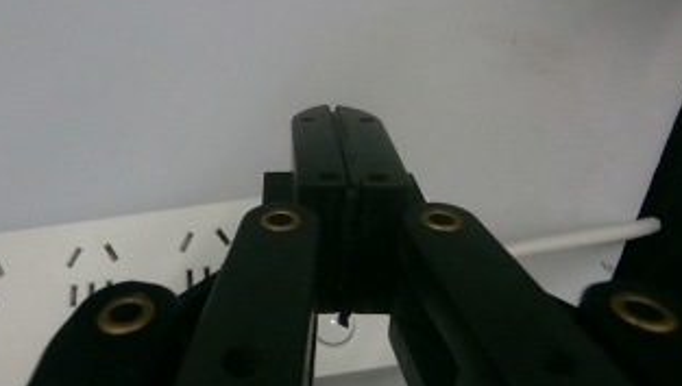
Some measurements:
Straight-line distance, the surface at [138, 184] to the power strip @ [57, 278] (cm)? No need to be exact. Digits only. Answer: 6
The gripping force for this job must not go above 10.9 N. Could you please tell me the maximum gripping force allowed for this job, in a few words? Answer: 10.9 N
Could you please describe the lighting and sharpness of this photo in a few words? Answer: Dim and slightly blurry
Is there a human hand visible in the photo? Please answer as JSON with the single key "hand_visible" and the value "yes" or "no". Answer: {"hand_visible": "no"}
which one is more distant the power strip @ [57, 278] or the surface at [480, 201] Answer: surface at [480, 201]
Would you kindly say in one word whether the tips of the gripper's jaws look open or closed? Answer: Closed
